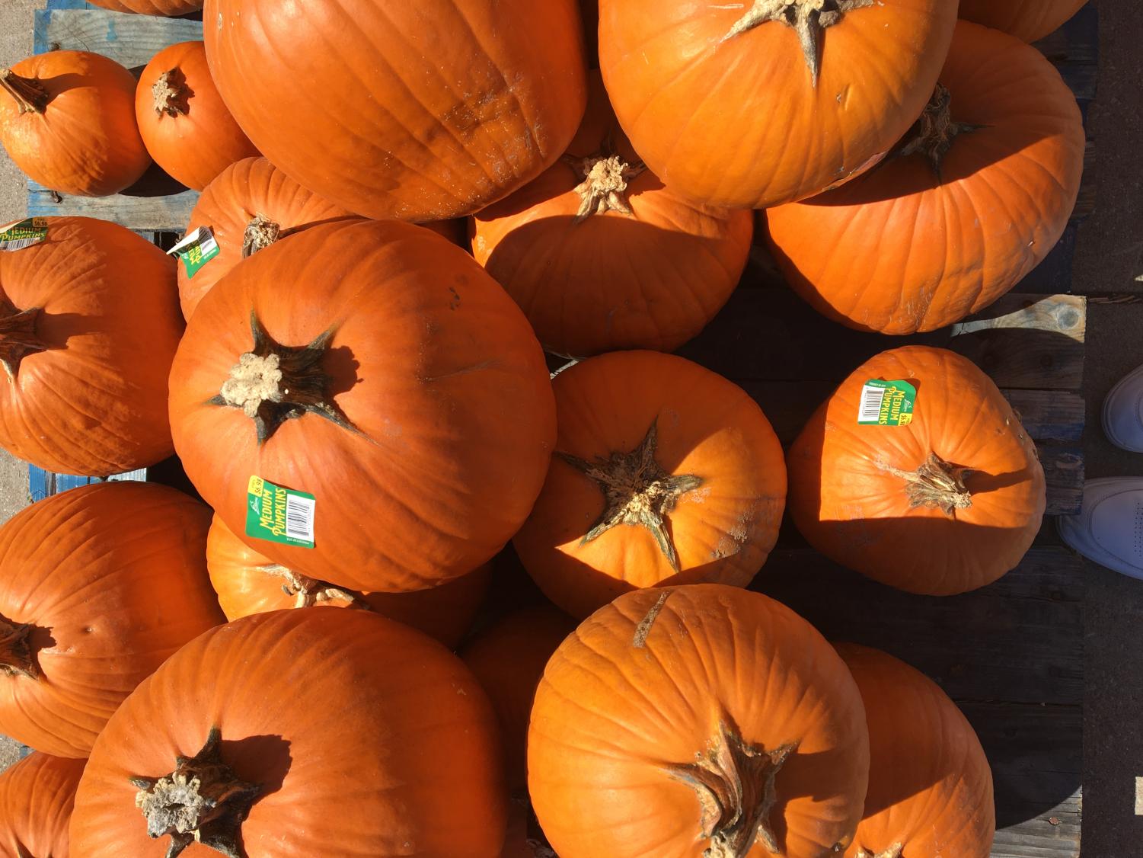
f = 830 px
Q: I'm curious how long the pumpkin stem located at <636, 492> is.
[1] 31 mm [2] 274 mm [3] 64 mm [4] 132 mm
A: 4
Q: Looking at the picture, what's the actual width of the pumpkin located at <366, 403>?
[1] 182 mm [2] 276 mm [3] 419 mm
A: 2
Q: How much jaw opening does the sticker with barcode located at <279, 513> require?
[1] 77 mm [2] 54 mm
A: 2
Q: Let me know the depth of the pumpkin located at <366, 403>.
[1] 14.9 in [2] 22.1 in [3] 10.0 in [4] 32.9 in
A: 2
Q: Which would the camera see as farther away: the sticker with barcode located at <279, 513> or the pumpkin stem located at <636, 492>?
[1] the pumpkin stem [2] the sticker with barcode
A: 1
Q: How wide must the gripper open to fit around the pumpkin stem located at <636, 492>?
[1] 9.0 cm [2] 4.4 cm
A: 1
